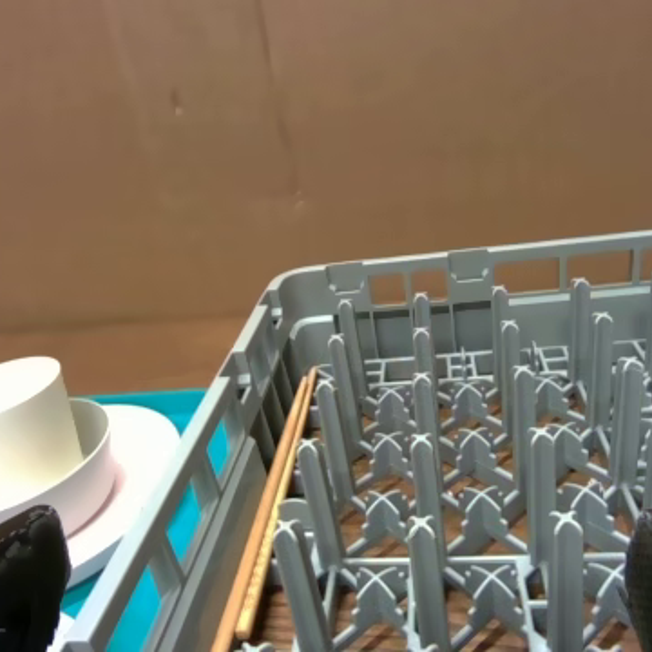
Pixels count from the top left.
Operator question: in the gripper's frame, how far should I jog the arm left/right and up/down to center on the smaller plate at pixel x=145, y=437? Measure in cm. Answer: 14.6 cm left and 18.1 cm down
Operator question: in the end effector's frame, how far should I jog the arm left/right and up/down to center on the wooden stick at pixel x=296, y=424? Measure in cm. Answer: 3.5 cm left and 15.9 cm down
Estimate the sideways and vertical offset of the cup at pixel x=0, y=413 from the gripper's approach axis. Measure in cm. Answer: 20.4 cm left and 12.0 cm down
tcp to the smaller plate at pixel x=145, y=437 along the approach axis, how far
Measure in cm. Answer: 28.0 cm
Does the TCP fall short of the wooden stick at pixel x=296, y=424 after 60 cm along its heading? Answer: no
